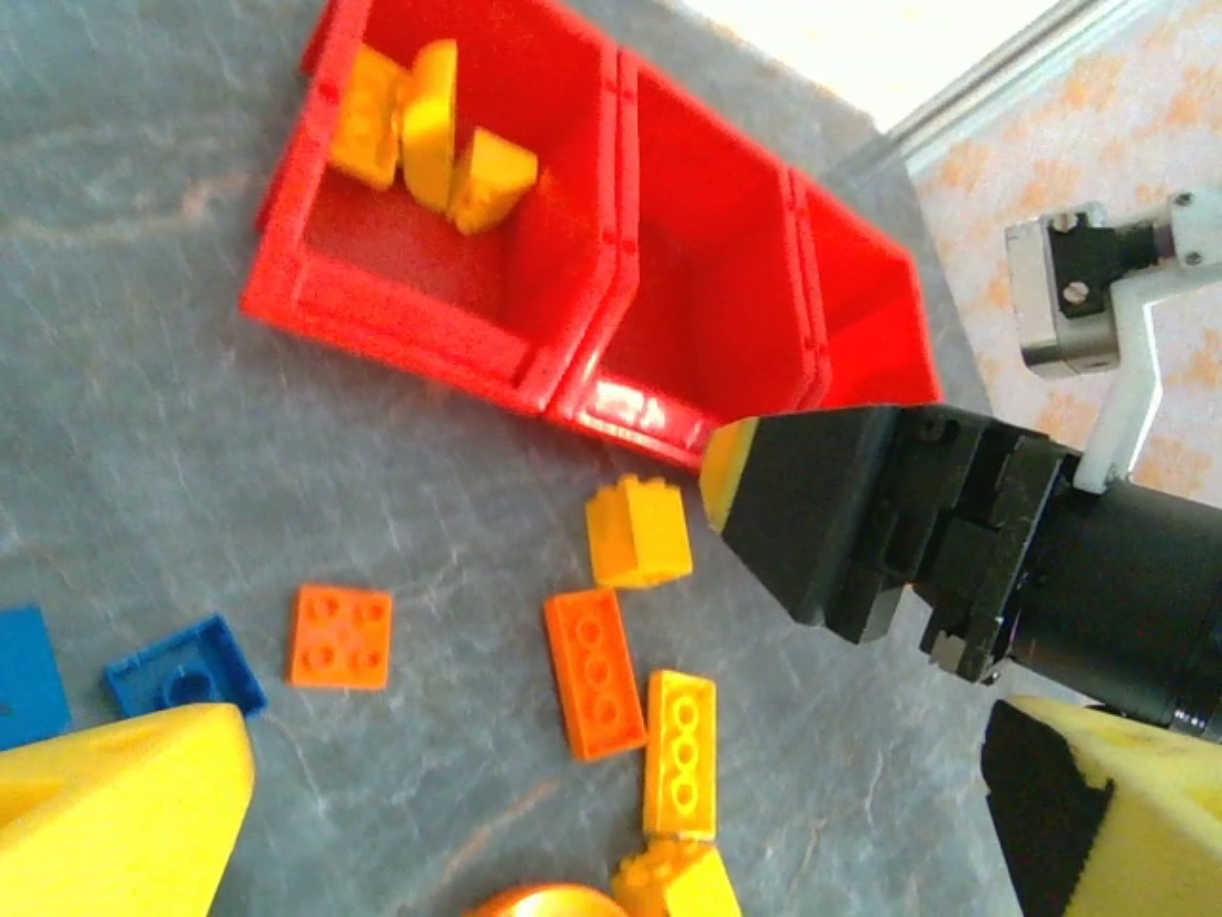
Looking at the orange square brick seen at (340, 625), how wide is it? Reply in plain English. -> About 3.2 cm across.
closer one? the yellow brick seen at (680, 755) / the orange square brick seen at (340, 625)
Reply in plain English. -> Closer: the orange square brick
